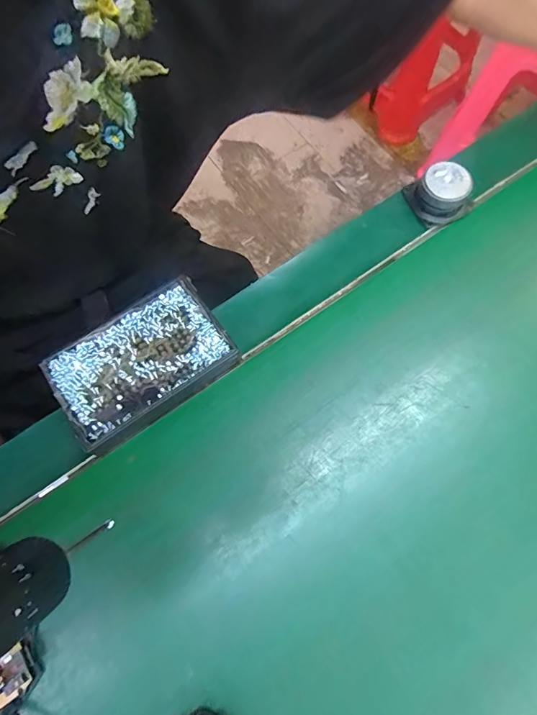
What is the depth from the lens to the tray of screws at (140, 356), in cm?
34.4
